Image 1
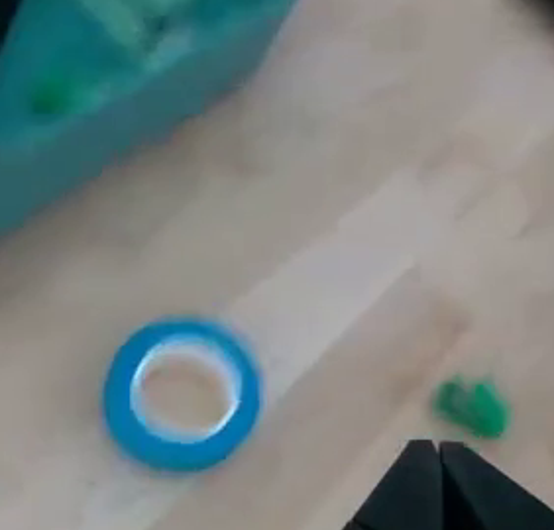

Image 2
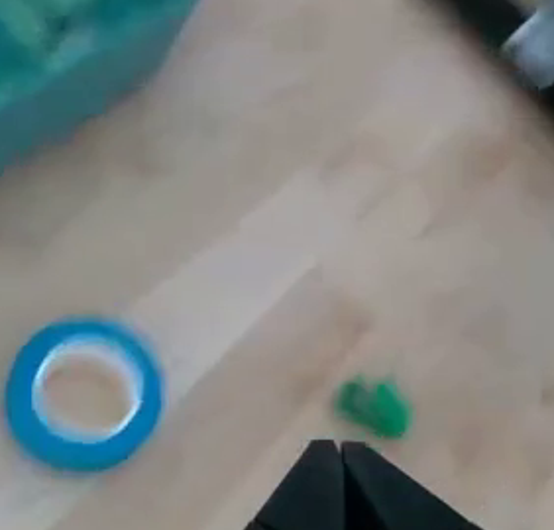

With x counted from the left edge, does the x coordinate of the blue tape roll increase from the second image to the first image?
yes
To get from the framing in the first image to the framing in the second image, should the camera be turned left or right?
right
